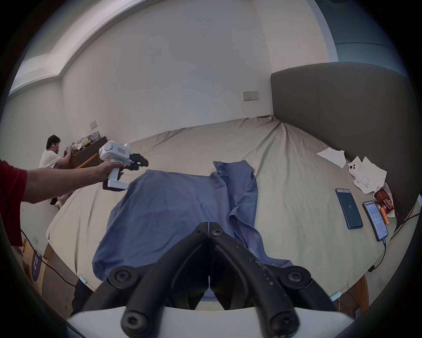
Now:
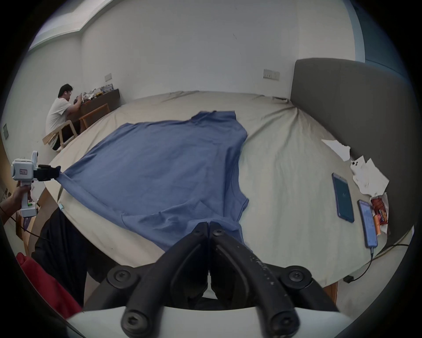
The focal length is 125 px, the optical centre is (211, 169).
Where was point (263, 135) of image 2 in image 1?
[265, 170]
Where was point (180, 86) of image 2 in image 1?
[167, 125]
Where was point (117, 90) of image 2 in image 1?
[104, 137]
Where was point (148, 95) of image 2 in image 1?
[136, 139]
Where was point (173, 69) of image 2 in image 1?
[156, 110]
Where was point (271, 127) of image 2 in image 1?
[269, 158]
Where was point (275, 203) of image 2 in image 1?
[295, 241]
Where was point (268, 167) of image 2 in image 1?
[280, 207]
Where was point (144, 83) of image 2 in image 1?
[131, 128]
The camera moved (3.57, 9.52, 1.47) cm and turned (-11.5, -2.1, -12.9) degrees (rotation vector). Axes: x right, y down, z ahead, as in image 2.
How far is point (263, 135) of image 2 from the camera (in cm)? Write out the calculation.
In image 1: (265, 170)
Lens distortion: too large to triangulate
Depth ≈ 44.1 cm
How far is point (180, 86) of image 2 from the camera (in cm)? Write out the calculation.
In image 1: (167, 125)
Lens distortion: too large to triangulate
Depth ≈ 121.0 cm
